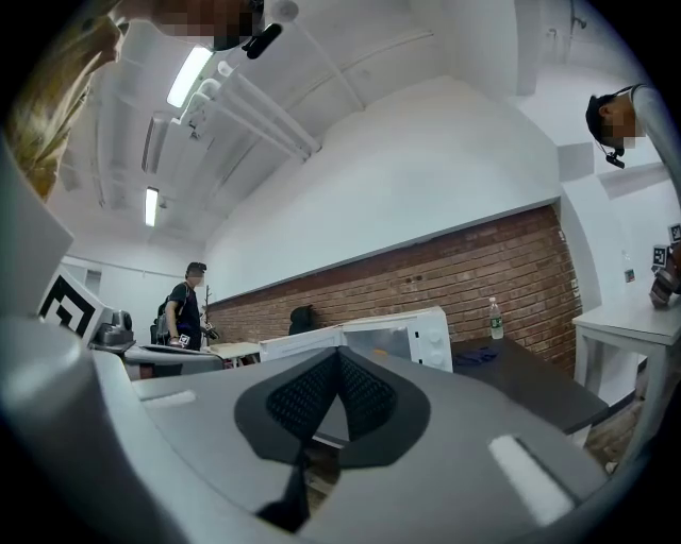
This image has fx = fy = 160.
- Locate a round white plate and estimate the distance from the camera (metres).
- I don't see a round white plate.
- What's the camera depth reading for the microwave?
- 0.54 m
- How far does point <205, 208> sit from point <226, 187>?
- 0.84 m
